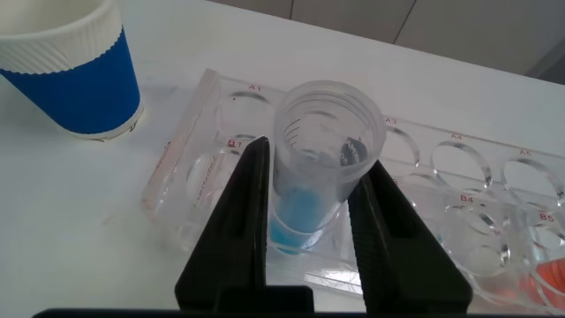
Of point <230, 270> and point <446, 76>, point <446, 76> is lower.
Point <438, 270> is eleven centimetres above the table.
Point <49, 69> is seven centimetres above the table.
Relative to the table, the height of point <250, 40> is zero centimetres.
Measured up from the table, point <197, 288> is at ten centimetres.
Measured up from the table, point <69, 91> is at five centimetres.
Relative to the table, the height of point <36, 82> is six centimetres.
